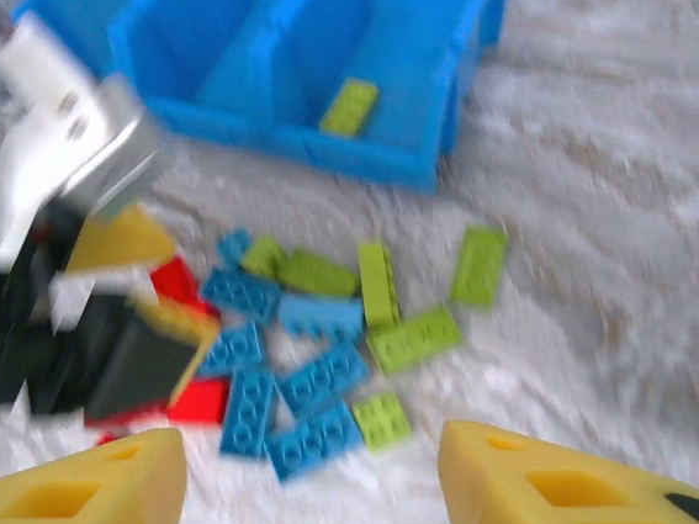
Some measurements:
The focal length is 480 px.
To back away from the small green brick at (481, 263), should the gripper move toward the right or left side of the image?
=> Left.
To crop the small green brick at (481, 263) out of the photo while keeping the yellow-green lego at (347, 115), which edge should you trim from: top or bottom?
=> Bottom.
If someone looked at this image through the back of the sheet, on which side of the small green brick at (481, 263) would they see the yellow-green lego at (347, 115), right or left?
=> Right.
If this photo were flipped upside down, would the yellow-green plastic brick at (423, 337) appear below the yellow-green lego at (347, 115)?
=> No.
